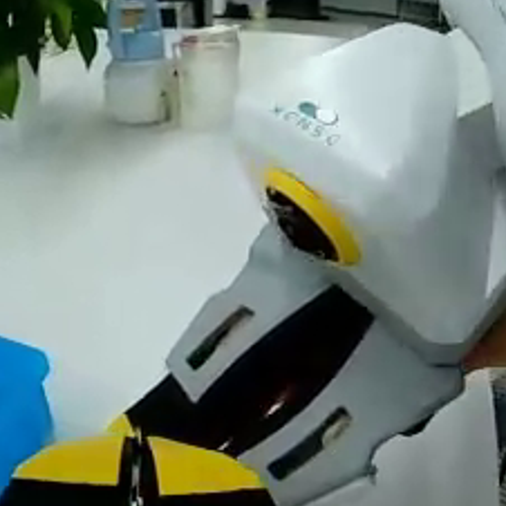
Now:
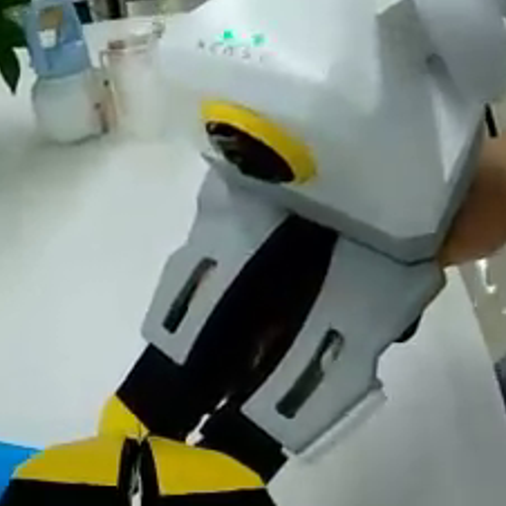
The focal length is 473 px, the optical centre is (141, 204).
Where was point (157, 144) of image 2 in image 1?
[216, 135]
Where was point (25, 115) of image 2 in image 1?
[95, 93]
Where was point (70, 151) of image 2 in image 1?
[131, 132]
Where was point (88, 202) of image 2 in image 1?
[138, 176]
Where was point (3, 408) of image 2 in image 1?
[16, 329]
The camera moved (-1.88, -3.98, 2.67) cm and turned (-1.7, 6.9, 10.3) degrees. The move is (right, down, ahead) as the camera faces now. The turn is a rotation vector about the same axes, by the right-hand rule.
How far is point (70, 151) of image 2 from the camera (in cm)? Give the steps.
Match in image 1: (131, 132)
Lens distortion: small
With the camera's turn undone = (131, 132) rotated by (1.7, -6.9, -10.3) degrees = (59, 125)
Parallax in y = 125 - 151 = -26 px
Pixels from centre = 125 - 204 = -79 px
Depth = (focal length * move down - pixels from centre * move ahead) / parallax = (473 * (-3.98) - (-79) * 2.67) / (-26) = (-1882.54 - (-210.93)) / (-26) = -1671.61 / (-26) = 64.3 cm
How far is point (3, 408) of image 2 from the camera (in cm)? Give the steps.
Match in image 1: (16, 329)
Lens distortion: too large to triangulate
Depth: about 29.5 cm
